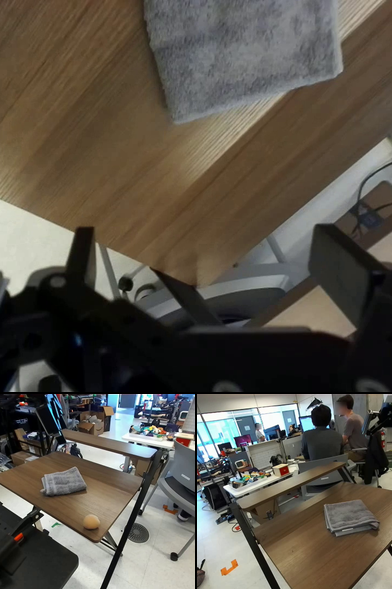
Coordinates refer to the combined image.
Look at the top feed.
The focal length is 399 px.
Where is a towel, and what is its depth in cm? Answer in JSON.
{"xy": [246, 49], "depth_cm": 37.0}
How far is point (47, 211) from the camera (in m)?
0.453
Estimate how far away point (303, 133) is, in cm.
46.3
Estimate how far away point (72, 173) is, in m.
0.429
